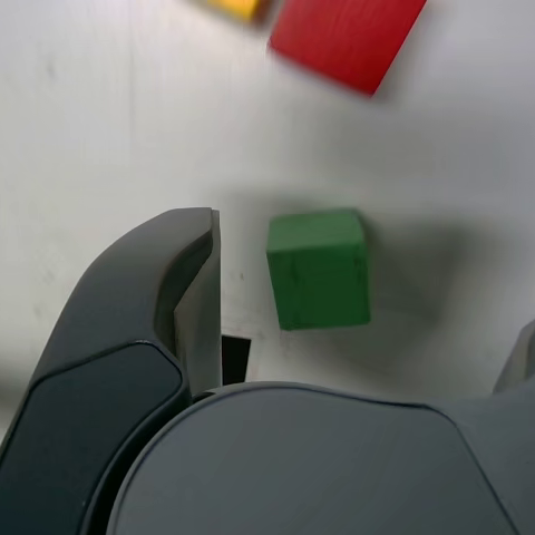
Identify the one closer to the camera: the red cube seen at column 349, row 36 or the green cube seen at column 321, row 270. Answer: red cube
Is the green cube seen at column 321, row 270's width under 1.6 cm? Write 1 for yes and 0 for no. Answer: 0
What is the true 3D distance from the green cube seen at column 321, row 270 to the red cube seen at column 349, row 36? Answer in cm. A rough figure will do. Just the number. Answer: 8
